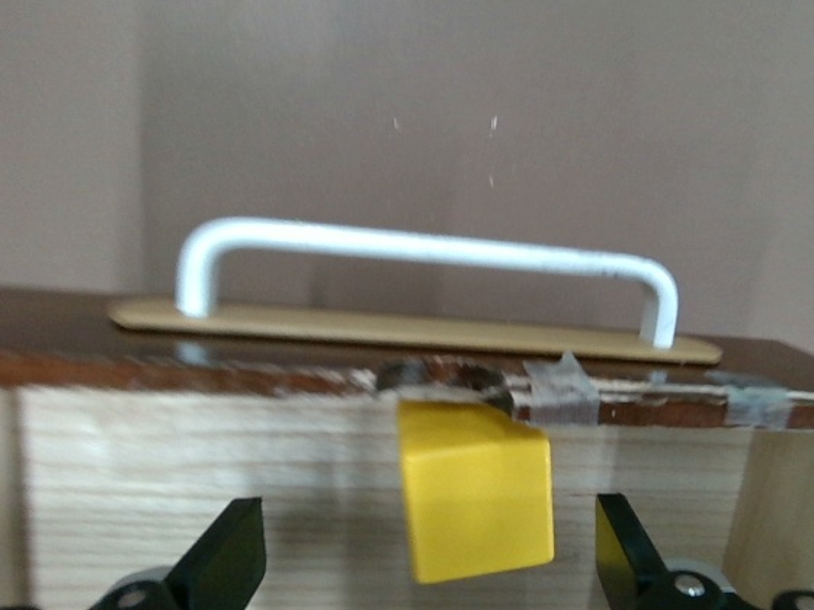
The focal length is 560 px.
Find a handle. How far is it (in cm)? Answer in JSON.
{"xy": [218, 237], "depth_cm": 16.8}
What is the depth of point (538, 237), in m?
0.334
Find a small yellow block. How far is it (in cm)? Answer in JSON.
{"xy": [476, 466], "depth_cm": 16.7}
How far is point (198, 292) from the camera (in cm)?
17.0
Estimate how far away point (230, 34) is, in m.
0.284
